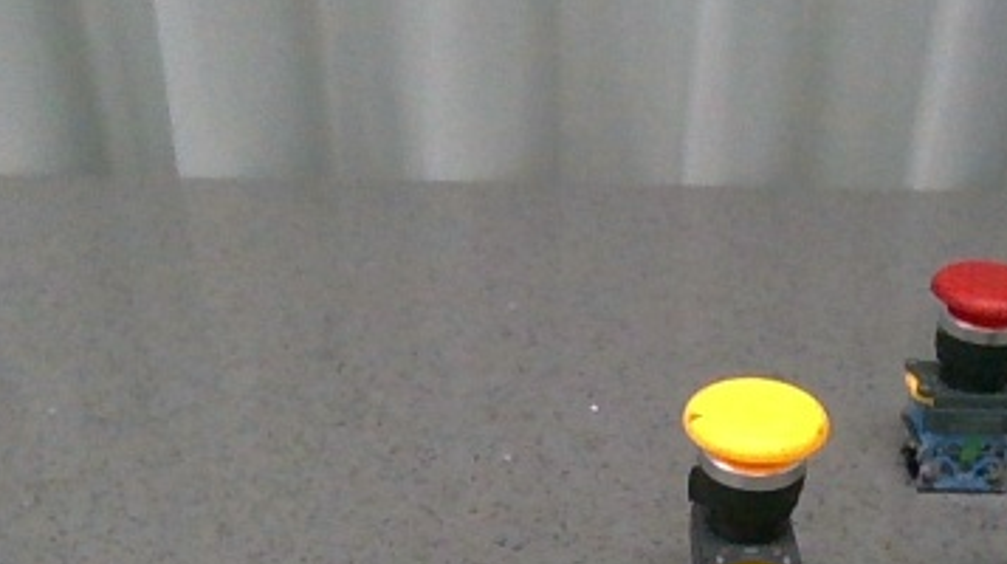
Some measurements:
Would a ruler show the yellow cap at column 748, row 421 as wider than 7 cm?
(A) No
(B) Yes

A

